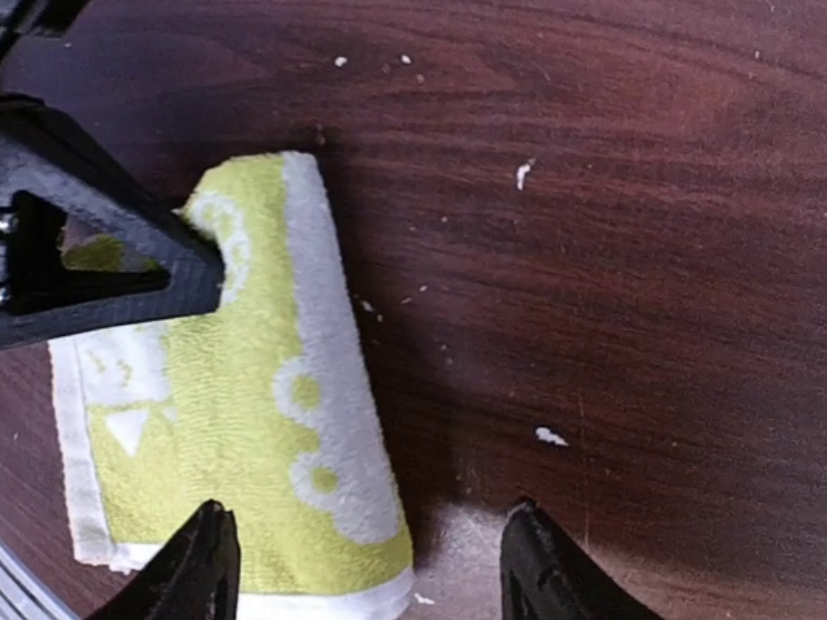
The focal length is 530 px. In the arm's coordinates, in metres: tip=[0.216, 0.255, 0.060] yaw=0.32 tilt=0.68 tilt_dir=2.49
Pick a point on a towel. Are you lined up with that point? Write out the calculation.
Towel: pixel (238, 405)
Spot straight below the gripper: (438, 465)
Gap right in the image ≈ -0.042 m
Gap up in the image ≈ 0.019 m
Image right, in the arm's axes = (cos(yaw), sin(yaw)) = (cos(0.32), sin(0.32)) = (0.949, 0.315)
Image up, in the arm's axes = (-sin(yaw), cos(yaw)) = (-0.315, 0.949)
Move = gap right × image right + gap up × image up = -0.042 × (0.949, 0.315) + 0.019 × (-0.315, 0.949) = (-0.046, 0.005) m
New position = tip + move = (0.216, 0.255) + (-0.046, 0.005) = (0.170, 0.260) m
Distance to move = √((-0.046)² + 0.005²) = 0.046 m
Lined up (within 0.02 m)? 0.046 ≥ 0.02, so no
